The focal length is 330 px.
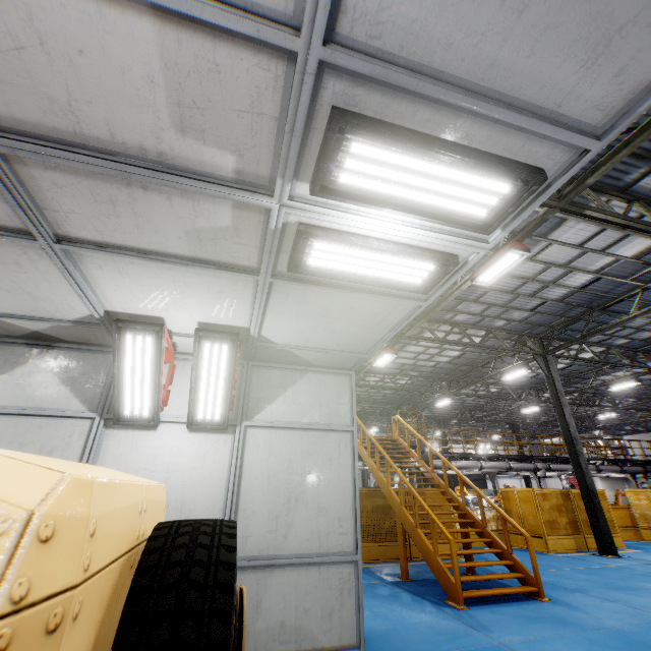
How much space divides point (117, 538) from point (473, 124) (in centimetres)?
280

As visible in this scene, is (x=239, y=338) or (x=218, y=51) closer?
(x=218, y=51)

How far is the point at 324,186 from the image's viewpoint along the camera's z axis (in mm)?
2455

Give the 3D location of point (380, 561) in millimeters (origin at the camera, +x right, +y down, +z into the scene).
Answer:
(1876, 8004, 11016)

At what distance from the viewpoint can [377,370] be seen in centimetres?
2142

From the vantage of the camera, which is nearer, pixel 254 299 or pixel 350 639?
pixel 254 299

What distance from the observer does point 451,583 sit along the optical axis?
7.06 m

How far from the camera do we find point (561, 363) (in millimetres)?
19875

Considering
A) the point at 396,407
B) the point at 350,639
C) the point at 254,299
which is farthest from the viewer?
the point at 396,407

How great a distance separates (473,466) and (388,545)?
9.86 metres

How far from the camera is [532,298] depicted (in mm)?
13148

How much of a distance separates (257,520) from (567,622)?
623 centimetres

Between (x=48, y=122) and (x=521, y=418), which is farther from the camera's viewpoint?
(x=521, y=418)

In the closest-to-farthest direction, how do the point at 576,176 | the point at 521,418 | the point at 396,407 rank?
the point at 576,176
the point at 396,407
the point at 521,418

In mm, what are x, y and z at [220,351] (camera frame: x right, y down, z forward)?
(-1517, 374, 4691)

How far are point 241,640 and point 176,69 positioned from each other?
275 centimetres

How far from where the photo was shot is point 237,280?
3623 mm

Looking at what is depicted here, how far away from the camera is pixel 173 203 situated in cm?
266

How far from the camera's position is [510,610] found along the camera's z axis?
6.61 metres

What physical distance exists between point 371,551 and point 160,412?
9804mm

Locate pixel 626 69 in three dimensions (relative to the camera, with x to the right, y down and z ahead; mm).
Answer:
(1659, -1412, 1797)

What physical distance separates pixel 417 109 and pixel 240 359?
4.79 m

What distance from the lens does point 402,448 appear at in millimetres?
13633
